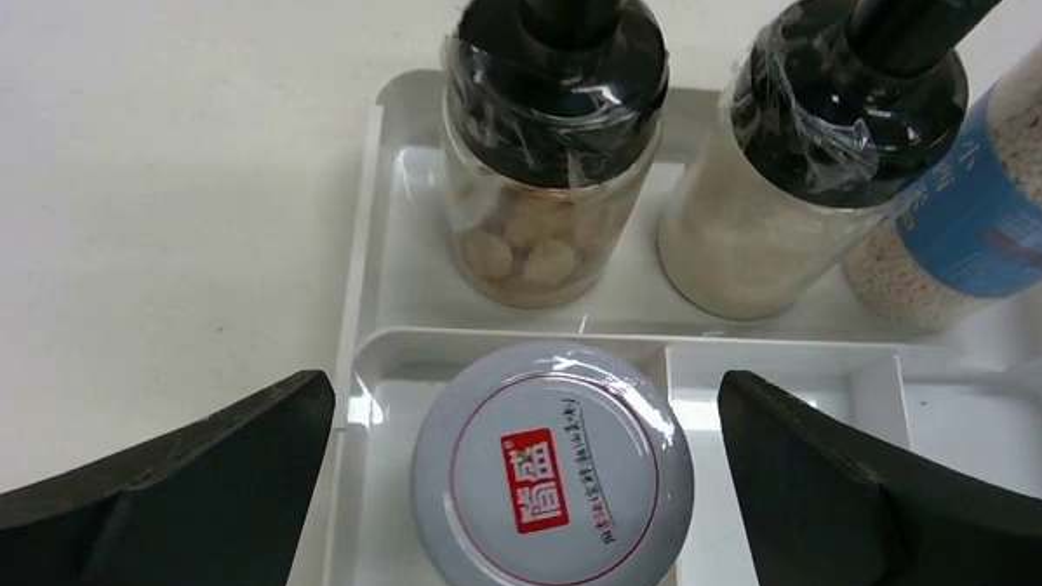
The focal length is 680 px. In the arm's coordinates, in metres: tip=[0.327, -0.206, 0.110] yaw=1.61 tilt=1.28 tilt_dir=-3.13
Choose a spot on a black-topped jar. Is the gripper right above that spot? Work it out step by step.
Black-topped jar: pixel (554, 54)
Spot straight below the gripper: (522, 388)
Error right in the picture ≈ 0.005 m
Error up in the picture ≈ 0.077 m
Picture right, in the arm's axes = (cos(yaw), sin(yaw)) = (cos(1.61), sin(1.61)) = (-0.039, 0.999)
Picture up, in the arm's axes = (-sin(yaw), cos(yaw)) = (-0.999, -0.039)
Move = error right × picture right + error up × picture up = 0.005 × (-0.039, 0.999) + 0.077 × (-0.999, -0.039) = (-0.077, 0.002) m
New position = tip + move = (0.327, -0.206) + (-0.077, 0.002) = (0.250, -0.204) m
Distance to move = √((-0.077)² + 0.002²) = 0.077 m
Lined up (within 0.02 m)? 0.077 ≥ 0.02, so no
